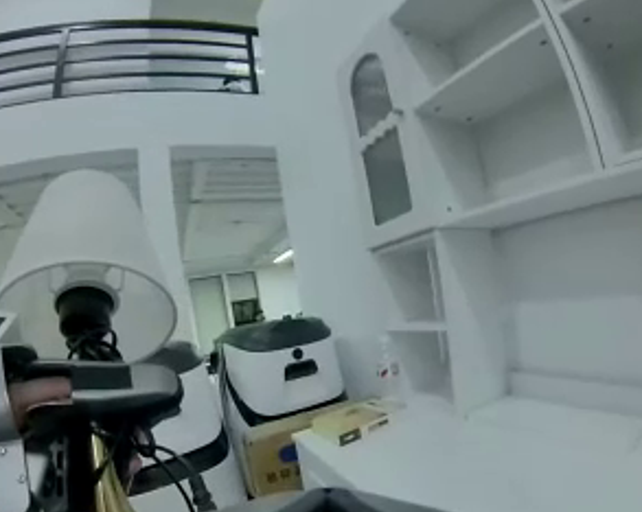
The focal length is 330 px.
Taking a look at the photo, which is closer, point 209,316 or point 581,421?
point 581,421

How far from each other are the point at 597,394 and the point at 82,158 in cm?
297.1

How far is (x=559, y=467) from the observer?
1.451 ft

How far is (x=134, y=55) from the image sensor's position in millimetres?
2496

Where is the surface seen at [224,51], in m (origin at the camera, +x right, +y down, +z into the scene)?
(-0.869, -1.909, 2.871)

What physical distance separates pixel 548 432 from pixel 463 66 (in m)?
1.067

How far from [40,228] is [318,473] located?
76.0 centimetres

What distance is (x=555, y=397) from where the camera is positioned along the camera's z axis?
0.711 metres

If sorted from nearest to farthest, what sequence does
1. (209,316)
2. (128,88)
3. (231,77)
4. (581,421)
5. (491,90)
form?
(581,421) → (491,90) → (128,88) → (231,77) → (209,316)

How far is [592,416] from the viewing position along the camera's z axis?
580mm

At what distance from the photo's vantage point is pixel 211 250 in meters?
3.991

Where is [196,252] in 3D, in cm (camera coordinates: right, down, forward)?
(-150.6, -7.1, 390.9)

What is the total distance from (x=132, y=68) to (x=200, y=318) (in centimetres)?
270.5

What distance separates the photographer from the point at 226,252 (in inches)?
160.27

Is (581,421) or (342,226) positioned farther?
(342,226)

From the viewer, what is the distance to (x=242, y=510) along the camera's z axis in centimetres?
7.8

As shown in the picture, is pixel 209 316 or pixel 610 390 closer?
pixel 610 390

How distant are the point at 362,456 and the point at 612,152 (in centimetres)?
77.7

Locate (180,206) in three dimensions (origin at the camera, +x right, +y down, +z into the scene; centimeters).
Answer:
(-157.8, -59.4, 365.9)

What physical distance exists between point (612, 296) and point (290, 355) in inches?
47.90

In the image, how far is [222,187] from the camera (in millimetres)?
3416

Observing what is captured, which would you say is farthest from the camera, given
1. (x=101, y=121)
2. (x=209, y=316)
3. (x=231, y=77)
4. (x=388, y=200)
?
(x=209, y=316)

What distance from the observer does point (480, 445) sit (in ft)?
1.960
